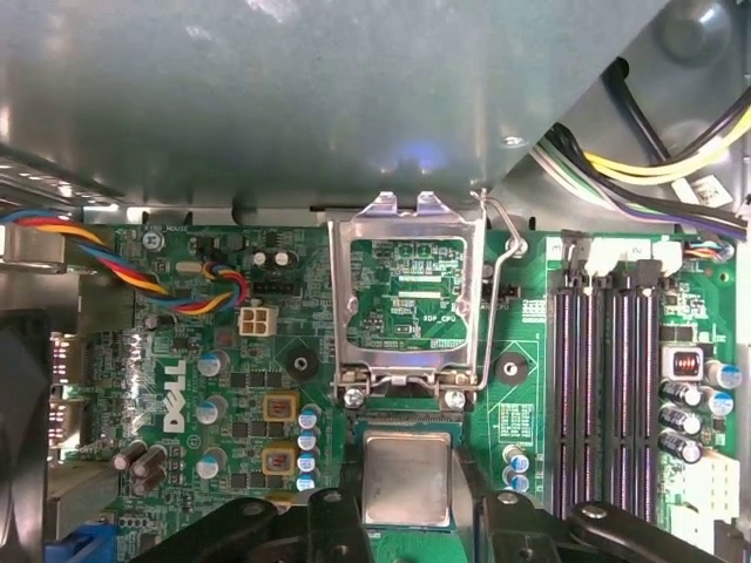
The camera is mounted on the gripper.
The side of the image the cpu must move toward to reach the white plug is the left.
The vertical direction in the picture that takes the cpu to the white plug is up.
